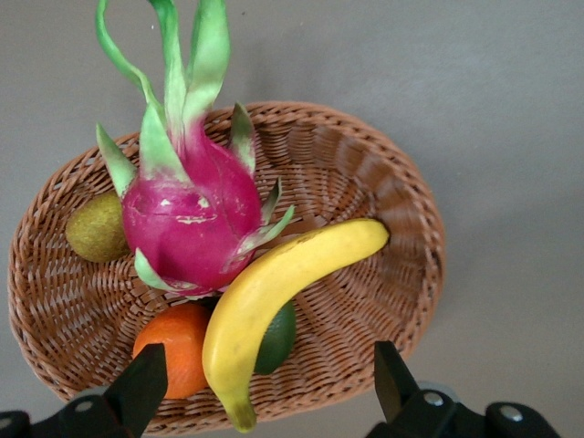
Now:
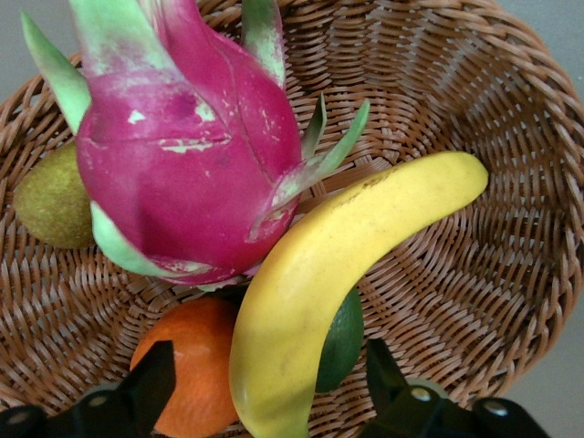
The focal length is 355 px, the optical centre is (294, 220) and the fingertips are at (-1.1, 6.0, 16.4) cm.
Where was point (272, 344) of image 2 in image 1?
[229, 336]
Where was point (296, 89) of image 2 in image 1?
[266, 163]
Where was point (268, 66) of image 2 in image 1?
[245, 160]
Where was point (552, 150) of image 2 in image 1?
[419, 227]
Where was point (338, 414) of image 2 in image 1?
[273, 391]
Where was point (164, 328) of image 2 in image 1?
[160, 322]
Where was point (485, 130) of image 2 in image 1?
[388, 207]
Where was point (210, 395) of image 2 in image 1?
[188, 368]
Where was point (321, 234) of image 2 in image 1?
[266, 271]
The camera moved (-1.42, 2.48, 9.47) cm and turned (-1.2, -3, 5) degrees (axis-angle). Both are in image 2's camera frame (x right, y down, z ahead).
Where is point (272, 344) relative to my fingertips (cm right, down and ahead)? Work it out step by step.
In image 1: (229, 336)
Lens distortion: small, but the point shifts too little to triangulate reliably
Depth by eye ~ 13.4 cm
Right of the camera = (x - centre x) * depth / focal length = (272 - 294) * 13.4 / 355 = -0.8 cm
Down from the camera = (y - centre y) * depth / focal length = (344 - 220) * 13.4 / 355 = 4.7 cm
Offset = (right, down, depth) - fingertips = (-0.8, 4.7, 13.4) - (-1.1, 6.0, 16.4) = (0.3, -1.3, -3.0) cm
Between the fingers? maybe
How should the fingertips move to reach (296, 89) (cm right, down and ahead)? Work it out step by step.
In image 1: (266, 163)
Lens distortion: small
Without the rotation = (266, 163) rotated by (1.2, 3, -5) degrees = (279, 157)
Shift in y = 157 - 89 = 68 px
Pixels from centre = 157 - 220 = -63 px
Depth = (focal length * move down - pixels from centre * move ahead) / shift = (355 * 2.48 - (-63) * 9.47) / 68 = (880.4 - (-596.61)) / 68 = 1477.01 / 68 = 21.7 cm
Right of the camera = (x - centre x) * depth / focal length = (296 - 294) * 21.7 / 355 = 0.1 cm
Down from the camera = (y - centre y) * depth / focal length = (89 - 220) * 21.7 / 355 = -8.0 cm
Offset = (right, down, depth) - fingertips = (0.1, -8.0, 21.7) - (-1.1, 6.0, 16.4) = (1.2, -14.0, 5.3) cm
Between the fingers? no
